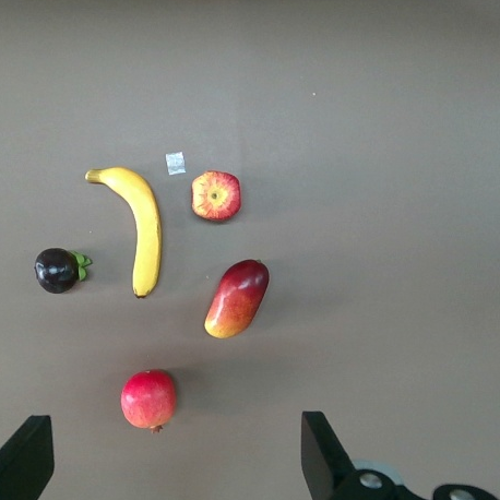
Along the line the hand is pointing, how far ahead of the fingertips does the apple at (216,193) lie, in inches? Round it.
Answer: 16in
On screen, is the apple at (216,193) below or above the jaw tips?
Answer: above
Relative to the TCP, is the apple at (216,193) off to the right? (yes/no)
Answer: yes
